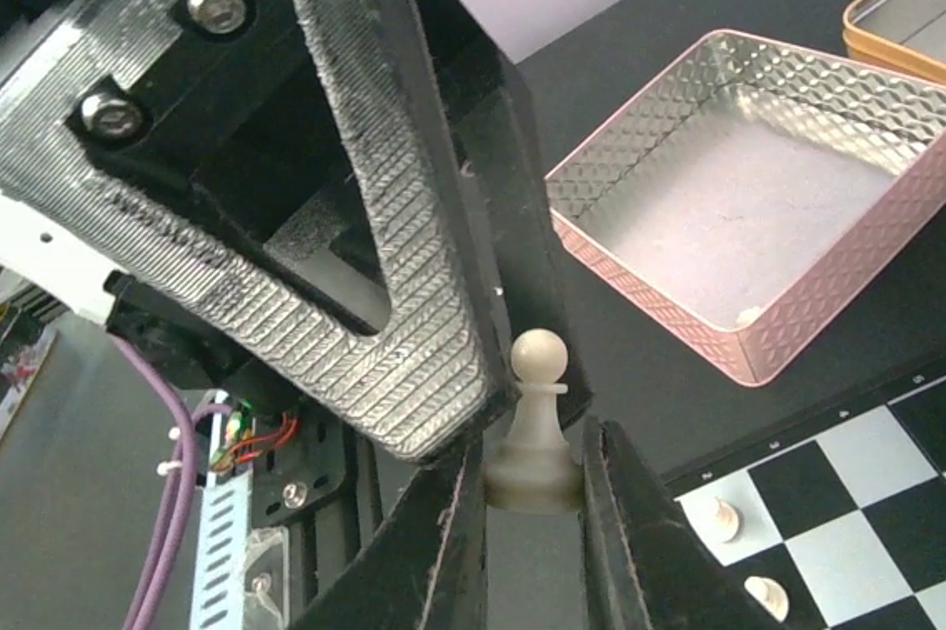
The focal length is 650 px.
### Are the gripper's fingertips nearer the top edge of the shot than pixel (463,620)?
yes

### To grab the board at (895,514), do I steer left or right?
right

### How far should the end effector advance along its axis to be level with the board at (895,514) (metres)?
0.103 m

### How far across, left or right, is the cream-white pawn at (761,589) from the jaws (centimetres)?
right 1.8 cm

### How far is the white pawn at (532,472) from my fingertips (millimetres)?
10 mm

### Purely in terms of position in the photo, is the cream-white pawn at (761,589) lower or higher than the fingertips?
lower

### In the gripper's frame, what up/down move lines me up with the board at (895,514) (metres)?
down 0.130 m

